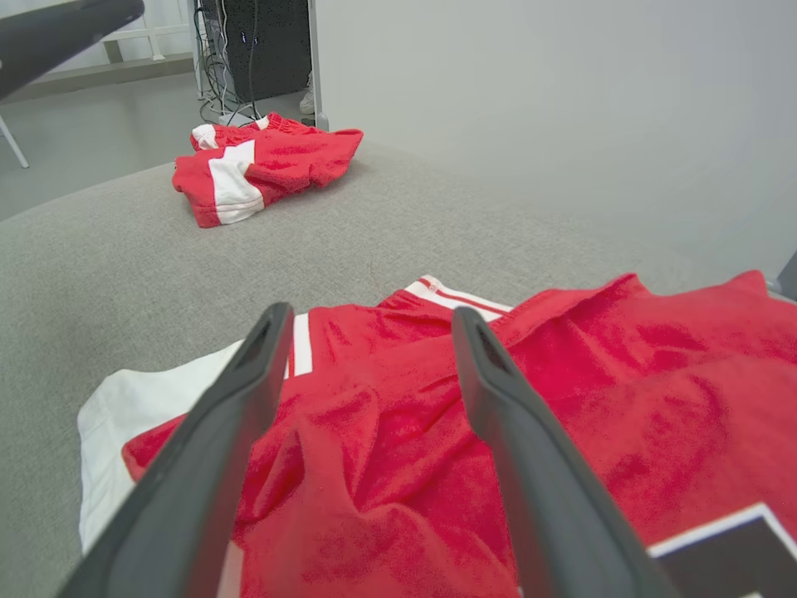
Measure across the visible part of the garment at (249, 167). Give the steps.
Real size ≈ 17.8 cm
Edges: (172, 182), (357, 147)
Apparent size = √((357 − 172)² + (182 − 147)²) = 188 px
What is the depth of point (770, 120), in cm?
44.6
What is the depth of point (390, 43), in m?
0.81
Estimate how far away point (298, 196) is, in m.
0.39
